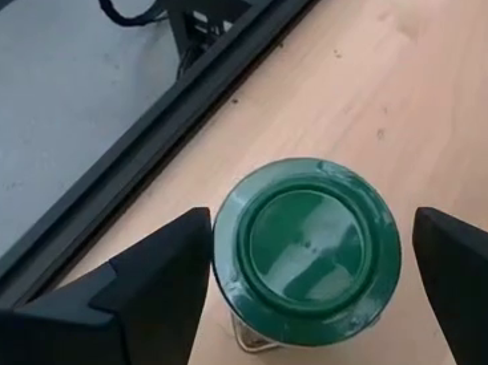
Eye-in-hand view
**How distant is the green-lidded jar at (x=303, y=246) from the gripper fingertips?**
Estimated at 0.014 meters.

